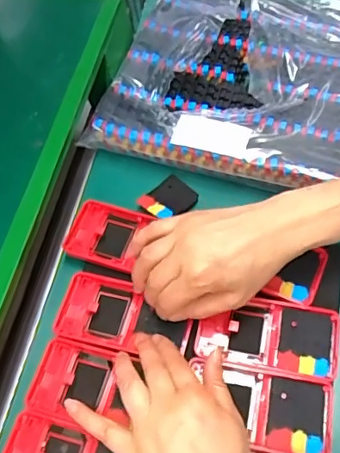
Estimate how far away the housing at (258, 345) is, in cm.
43.2
